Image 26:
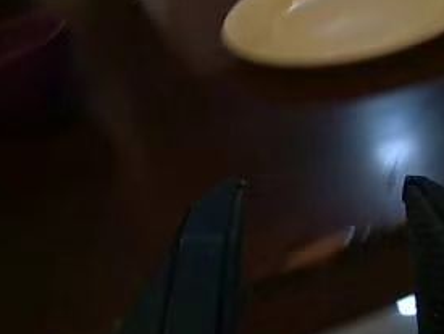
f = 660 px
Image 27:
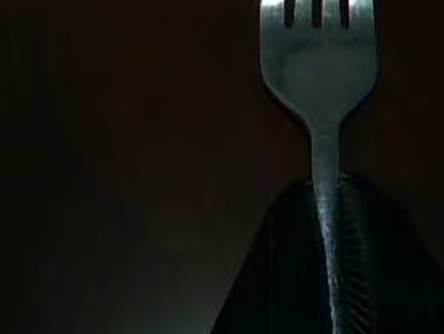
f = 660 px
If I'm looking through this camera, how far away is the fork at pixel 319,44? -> 0.105 metres.
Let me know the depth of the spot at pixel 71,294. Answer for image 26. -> 0.311 metres.
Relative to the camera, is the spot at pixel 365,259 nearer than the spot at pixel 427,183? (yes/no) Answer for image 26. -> No.
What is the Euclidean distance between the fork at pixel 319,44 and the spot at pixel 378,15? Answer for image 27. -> 0.012 metres.
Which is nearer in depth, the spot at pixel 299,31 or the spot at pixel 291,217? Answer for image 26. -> The spot at pixel 291,217.
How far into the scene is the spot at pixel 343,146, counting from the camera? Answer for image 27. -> 0.101 metres.
